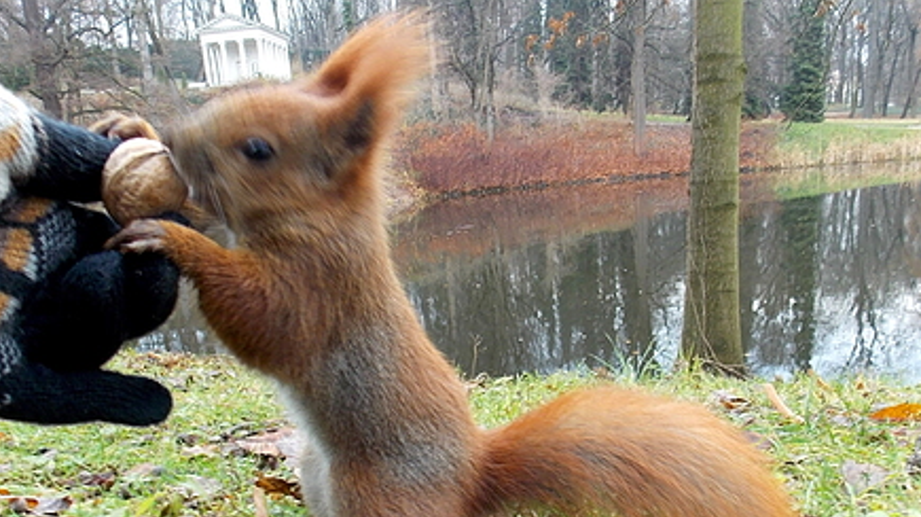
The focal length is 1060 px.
width across the walnut: 3.5 cm
estimated 3D distance, the walnut at 140,181 to the red squirrel at 401,380: 14.8 cm
camera range to the walnut: 45.9 cm
the red squirrel depth estimate: 50.5 cm
